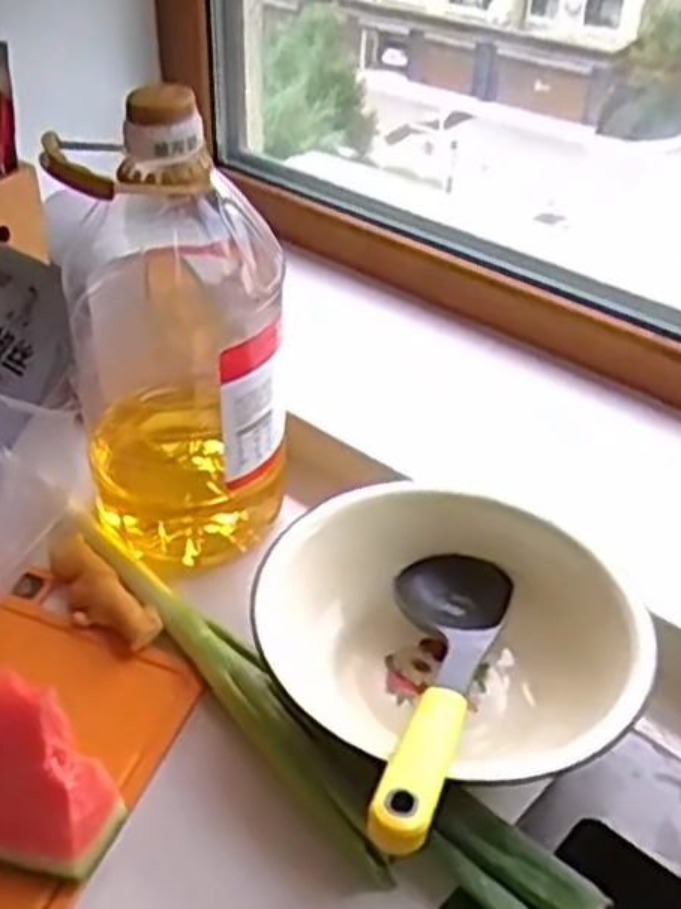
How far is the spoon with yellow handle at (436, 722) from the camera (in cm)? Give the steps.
Edge pixels: (469, 555), (372, 842)
Actual span ≈ 17.6 cm
Span in pixels = √((469 - 372)² + (842 - 555)²) = 303 px
Focal length ≈ 1020 px
Distance = focal length · actual span / span in pixels = 1020 · 17.6 / 303 = 59.2 cm
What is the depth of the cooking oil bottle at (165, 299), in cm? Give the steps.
Edge pixels: (137, 86), (223, 562)
Actual span ≈ 33.0 cm
Span in pixels = √((223 - 137)² + (562 - 86)²) = 484 px
Distance = focal length · actual span / span in pixels = 1020 · 33.0 / 484 = 69.5 cm
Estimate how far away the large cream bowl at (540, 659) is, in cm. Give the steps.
Edge pixels: (252, 636), (657, 638)
Actual span ≈ 25.8 cm
Span in pixels = √((657 - 252)² + (638 - 636)²) = 405 px
Distance = focal length · actual span / span in pixels = 1020 · 25.8 / 405 = 65.0 cm
